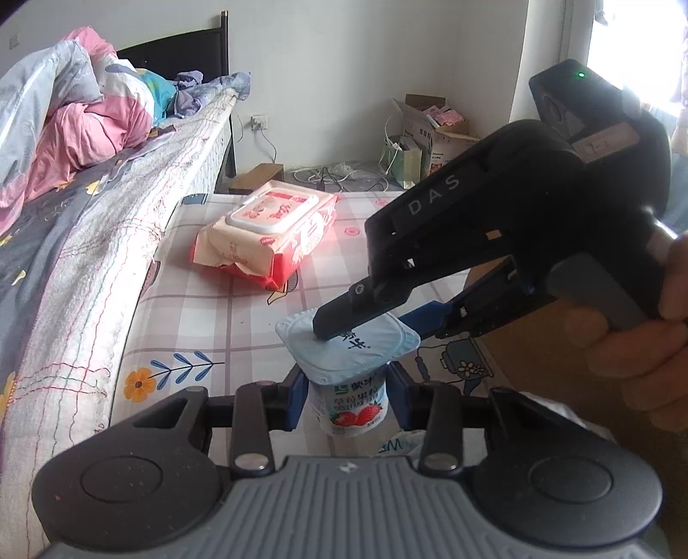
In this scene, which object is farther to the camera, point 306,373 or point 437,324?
point 437,324

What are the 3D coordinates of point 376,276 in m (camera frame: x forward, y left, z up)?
(0.130, -0.012, 0.007)

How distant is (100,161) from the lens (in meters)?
0.609

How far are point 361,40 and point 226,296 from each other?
1736 mm

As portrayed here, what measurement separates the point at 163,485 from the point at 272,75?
1.844 meters

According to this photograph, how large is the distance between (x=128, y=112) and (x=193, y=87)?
26.35 inches

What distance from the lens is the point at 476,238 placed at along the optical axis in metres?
0.111

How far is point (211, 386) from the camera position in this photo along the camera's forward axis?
0.250m

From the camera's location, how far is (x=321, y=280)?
36.3 centimetres

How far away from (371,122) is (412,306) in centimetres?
171.7

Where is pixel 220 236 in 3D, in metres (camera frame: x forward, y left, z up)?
(0.330, 0.140, 0.062)

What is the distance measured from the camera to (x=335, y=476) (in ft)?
0.186

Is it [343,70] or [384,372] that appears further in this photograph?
[343,70]

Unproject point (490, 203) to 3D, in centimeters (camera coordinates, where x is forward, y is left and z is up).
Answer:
(9.6, -4.8, 3.0)

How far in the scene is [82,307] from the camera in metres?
0.220

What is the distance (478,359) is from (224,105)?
1.275 m

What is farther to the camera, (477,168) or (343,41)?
(343,41)

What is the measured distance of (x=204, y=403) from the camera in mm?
86

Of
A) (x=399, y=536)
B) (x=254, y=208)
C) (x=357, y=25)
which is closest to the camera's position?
(x=399, y=536)

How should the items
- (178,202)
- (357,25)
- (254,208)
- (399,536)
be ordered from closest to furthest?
(399,536) → (254,208) → (178,202) → (357,25)

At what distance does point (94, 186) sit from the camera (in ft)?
1.502

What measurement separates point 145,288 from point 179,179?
0.900 feet

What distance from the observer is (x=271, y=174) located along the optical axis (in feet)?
4.412
